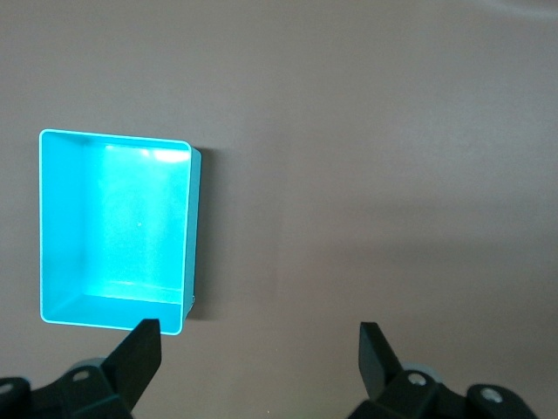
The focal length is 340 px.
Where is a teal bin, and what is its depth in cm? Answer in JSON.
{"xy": [119, 200], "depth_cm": 63.8}
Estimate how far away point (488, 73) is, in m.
0.601
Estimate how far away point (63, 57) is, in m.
0.605
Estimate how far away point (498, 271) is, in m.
0.648
